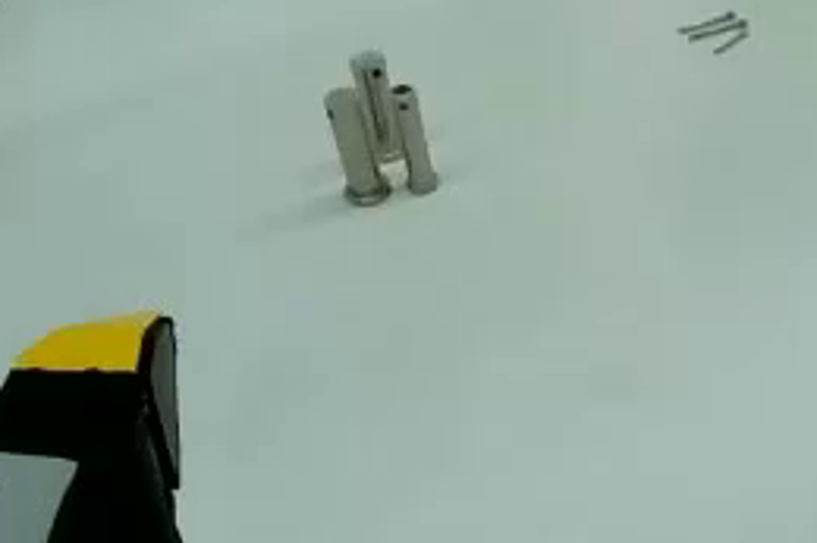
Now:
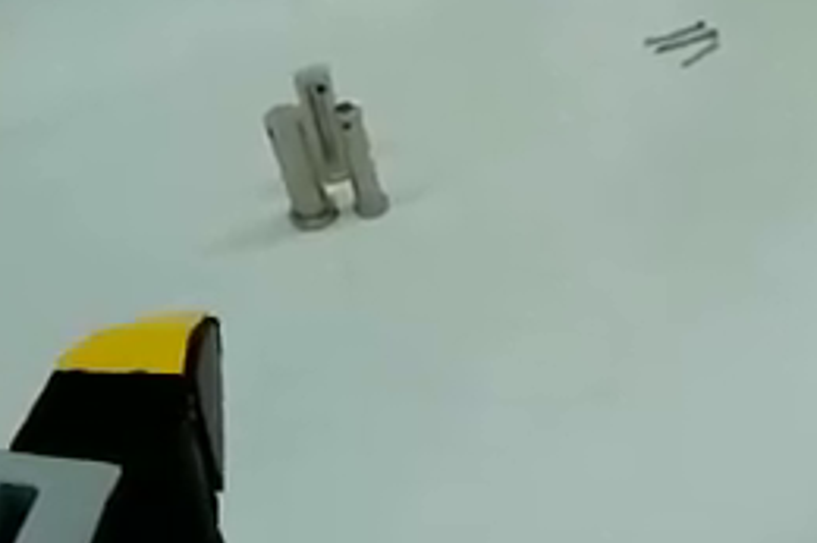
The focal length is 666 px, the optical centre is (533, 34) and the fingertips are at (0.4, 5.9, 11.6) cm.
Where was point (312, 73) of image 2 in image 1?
[367, 58]
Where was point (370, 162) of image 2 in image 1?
[423, 142]
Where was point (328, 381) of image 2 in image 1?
[383, 348]
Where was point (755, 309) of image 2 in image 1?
[789, 293]
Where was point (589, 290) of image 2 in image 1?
[631, 266]
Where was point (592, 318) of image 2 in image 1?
[634, 293]
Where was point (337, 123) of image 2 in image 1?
[393, 105]
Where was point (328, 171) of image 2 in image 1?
[382, 151]
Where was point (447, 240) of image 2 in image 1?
[494, 218]
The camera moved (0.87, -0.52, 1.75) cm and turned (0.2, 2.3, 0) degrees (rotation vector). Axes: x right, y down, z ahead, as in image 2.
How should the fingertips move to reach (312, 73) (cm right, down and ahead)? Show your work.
In image 1: (367, 58)
Lens distortion: too large to triangulate
Depth ≈ 33.2 cm
Right of the camera ≈ -11.5 cm
Down from the camera ≈ 2.0 cm
From the fingertips = (right, down, depth) - fingertips = (-11.5, 2.0, 33.2) - (0.4, 5.9, 11.6) = (-11.9, -3.9, 21.6) cm
Would the fingertips close on that exact spot? no
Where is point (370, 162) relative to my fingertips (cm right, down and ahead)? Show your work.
In image 1: (423, 142)
Lens distortion: too large to triangulate
Depth ≈ 31.9 cm
Right of the camera ≈ -8.1 cm
Down from the camera ≈ 6.3 cm
From the fingertips = (right, down, depth) - fingertips = (-8.1, 6.3, 31.9) - (0.4, 5.9, 11.6) = (-8.5, 0.4, 20.3) cm
Would the fingertips close on that exact spot? no
